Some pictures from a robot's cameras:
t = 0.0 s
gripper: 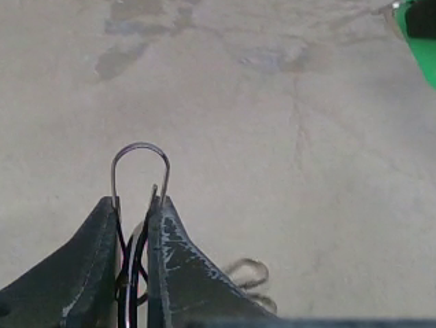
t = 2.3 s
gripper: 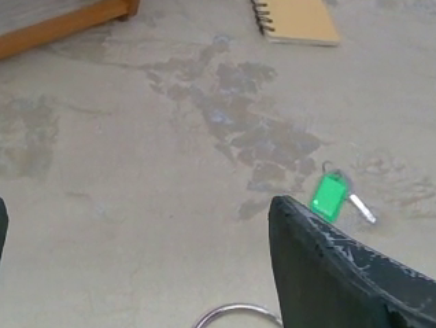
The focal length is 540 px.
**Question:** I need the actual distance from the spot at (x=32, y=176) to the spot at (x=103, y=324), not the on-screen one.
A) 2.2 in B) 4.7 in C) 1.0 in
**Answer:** B) 4.7 in

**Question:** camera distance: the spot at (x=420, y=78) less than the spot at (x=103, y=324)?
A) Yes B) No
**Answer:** B) No

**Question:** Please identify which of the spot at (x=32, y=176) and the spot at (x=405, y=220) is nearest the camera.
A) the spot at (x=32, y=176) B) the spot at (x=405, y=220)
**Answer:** A) the spot at (x=32, y=176)

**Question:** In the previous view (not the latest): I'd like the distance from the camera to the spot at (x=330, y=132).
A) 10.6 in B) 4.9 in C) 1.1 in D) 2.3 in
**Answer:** A) 10.6 in

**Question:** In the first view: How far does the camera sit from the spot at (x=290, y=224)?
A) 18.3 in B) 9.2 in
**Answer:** B) 9.2 in

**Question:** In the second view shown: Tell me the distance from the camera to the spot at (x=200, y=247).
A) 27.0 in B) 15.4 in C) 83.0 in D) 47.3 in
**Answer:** B) 15.4 in

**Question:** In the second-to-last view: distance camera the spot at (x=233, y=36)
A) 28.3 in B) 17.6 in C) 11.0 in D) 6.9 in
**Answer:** C) 11.0 in

